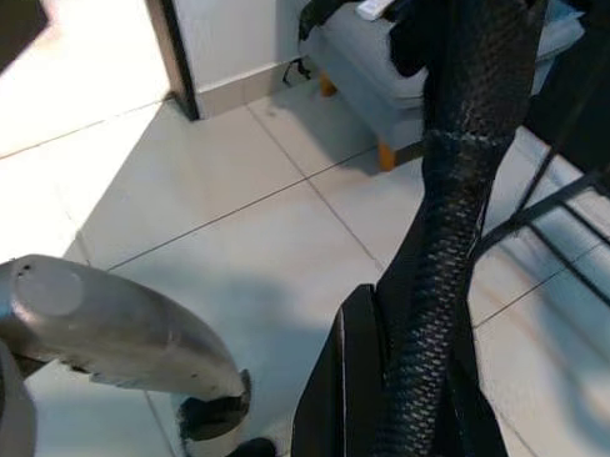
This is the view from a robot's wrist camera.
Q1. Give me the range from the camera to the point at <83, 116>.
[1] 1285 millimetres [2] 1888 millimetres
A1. [1] 1285 millimetres

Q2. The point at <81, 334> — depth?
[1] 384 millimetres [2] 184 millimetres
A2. [1] 384 millimetres

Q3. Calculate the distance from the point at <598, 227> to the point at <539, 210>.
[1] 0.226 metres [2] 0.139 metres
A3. [1] 0.226 metres

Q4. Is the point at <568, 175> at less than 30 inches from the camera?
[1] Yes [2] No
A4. [2] No

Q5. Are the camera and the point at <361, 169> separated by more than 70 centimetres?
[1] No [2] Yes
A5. [2] Yes

